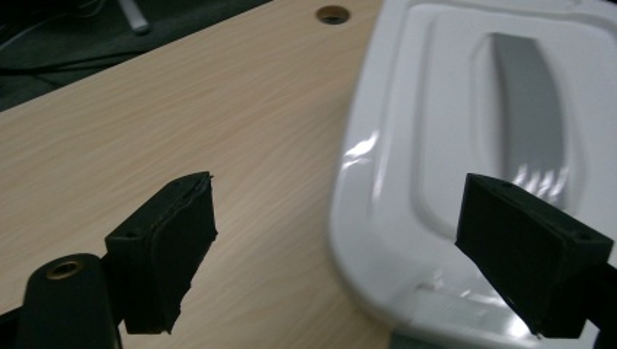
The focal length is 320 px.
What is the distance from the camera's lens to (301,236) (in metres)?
0.267

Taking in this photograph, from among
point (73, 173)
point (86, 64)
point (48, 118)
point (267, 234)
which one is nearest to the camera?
point (267, 234)

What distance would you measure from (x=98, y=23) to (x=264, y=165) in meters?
1.739

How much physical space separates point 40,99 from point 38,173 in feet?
0.368

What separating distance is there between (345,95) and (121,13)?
172.9 cm

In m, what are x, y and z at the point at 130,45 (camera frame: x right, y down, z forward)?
(-0.820, -0.593, 1.440)

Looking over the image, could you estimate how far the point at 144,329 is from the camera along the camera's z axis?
69mm

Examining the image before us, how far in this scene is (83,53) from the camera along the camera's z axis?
1419 millimetres

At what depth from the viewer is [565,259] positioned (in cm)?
6.3

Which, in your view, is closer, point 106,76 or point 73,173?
point 73,173

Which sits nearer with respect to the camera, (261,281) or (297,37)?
(261,281)

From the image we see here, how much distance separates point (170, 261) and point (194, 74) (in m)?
0.353

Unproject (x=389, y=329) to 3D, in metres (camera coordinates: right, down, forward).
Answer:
(0.059, 0.113, 0.229)

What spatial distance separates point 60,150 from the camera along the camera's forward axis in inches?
12.61

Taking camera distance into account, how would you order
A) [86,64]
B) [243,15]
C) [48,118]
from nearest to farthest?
[48,118] → [243,15] → [86,64]

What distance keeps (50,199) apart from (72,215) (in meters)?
0.032

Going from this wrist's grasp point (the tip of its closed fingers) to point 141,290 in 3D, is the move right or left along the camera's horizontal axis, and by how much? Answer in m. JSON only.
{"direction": "left", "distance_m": 0.045}

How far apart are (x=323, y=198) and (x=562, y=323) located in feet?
0.730

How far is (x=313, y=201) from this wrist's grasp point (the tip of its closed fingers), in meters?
0.172

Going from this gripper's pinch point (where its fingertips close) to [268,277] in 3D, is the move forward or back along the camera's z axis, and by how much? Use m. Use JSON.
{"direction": "forward", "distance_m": 0.136}

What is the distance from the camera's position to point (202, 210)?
87 millimetres

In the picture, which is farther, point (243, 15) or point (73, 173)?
point (243, 15)

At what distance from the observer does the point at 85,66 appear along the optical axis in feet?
4.493

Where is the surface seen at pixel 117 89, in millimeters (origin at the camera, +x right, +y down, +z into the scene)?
(-224, -100, 367)

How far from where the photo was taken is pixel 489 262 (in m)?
0.084

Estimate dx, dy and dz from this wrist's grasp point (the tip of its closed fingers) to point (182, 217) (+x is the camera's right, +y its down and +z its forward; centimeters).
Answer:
(-4.0, 0.3, -3.7)

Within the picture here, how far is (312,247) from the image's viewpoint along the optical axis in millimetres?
262
